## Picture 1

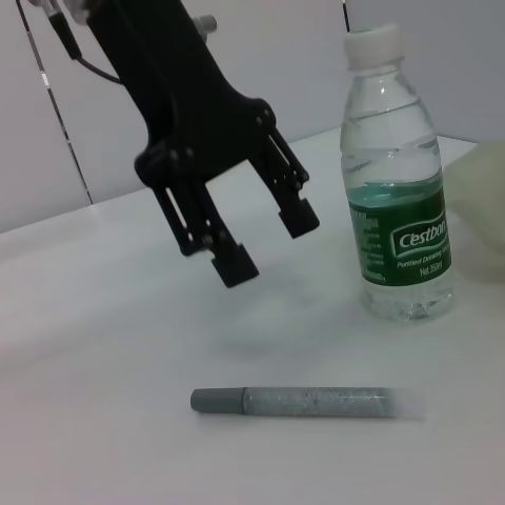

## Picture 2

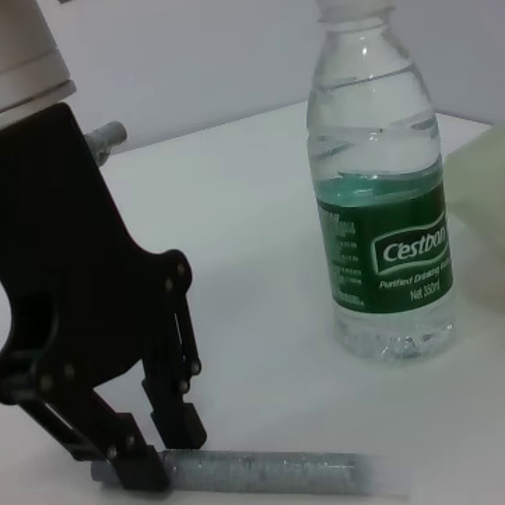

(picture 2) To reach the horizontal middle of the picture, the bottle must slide left.
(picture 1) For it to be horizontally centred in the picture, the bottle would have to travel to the left.
